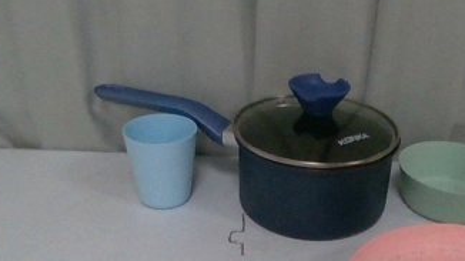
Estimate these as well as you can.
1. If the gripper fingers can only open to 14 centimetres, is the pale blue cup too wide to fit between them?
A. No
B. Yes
A. No
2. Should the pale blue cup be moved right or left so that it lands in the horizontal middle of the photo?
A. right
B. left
A. right
